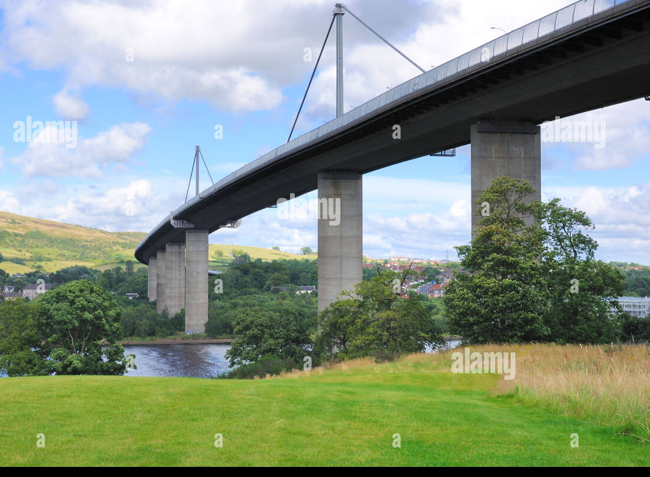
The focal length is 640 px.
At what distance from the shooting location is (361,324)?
4769 centimetres

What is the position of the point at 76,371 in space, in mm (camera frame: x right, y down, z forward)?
(-19502, 10391, 49996)

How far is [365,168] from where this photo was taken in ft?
215

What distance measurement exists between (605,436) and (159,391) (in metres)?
11.5

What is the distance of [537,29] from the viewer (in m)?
34.2

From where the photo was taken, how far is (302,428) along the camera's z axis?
43.6ft

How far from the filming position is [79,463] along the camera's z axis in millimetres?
10730

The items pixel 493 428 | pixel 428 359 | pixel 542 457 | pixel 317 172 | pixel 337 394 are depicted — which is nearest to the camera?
pixel 542 457

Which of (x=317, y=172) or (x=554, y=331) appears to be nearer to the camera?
(x=554, y=331)

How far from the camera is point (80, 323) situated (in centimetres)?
5381

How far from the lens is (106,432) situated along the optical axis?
12.9 meters

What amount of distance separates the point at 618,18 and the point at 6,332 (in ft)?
175

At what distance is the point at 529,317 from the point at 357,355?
48.7 ft

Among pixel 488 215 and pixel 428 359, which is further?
pixel 488 215

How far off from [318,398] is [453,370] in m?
10.8

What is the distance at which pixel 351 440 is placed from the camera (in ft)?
40.7

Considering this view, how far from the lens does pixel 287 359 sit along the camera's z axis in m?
54.3

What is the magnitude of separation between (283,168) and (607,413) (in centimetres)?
5729

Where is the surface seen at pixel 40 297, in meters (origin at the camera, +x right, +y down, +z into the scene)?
(-24.99, 5.18, 55.85)

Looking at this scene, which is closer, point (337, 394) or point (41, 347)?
point (337, 394)

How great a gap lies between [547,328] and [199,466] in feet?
84.4

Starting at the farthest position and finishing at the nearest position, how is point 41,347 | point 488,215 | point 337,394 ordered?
1. point 41,347
2. point 488,215
3. point 337,394

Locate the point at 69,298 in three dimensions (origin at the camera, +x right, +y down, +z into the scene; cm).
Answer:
(-2136, 503, 5322)
